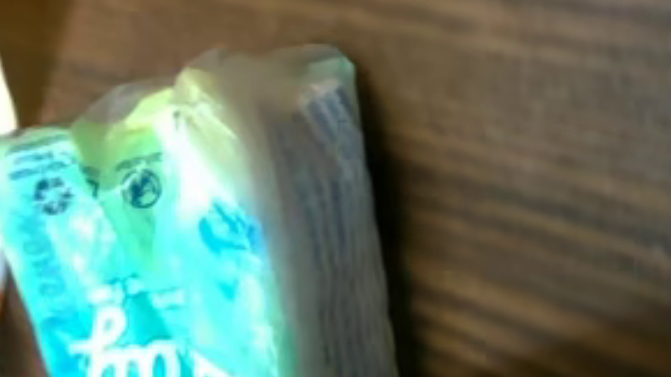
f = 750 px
Between the spot at (x=639, y=49) and the spot at (x=253, y=33), the one that comes first in depth is the spot at (x=639, y=49).
The distance between the lens and the spot at (x=463, y=186) is 89 millimeters.
Judging by eye, the spot at (x=70, y=98) is 131 millimeters from the camera.
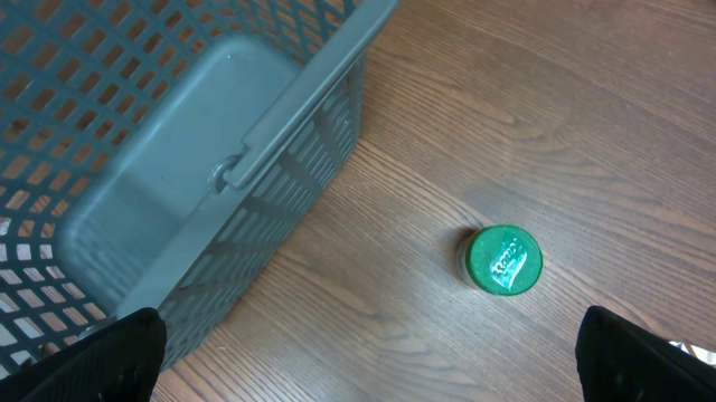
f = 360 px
Between the spot at (x=71, y=145) and the spot at (x=292, y=121), the one that comes first in depth is the spot at (x=292, y=121).
The distance between the lens and the spot at (x=153, y=242) is 421 millimeters.
Judging by eye, the spot at (x=184, y=239) is 184 millimeters from the camera.
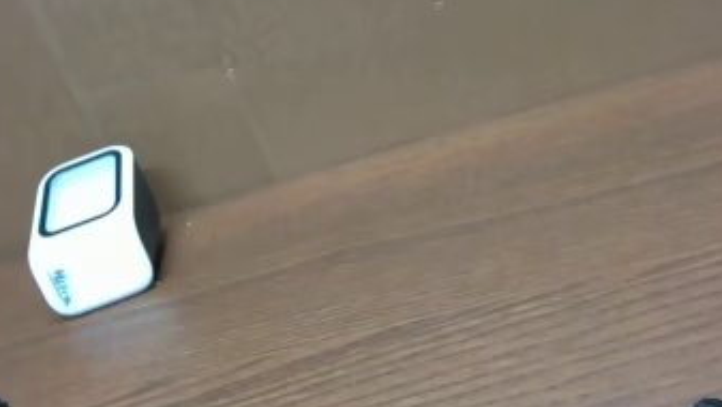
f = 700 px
Between the spot at (x=528, y=245) and the spot at (x=515, y=48), the one that comes first in depth is the spot at (x=528, y=245).
The distance between the lens and the spot at (x=457, y=219) is 502 millimeters.
Judging by eye, the spot at (x=258, y=136) is 646 millimeters from the camera.
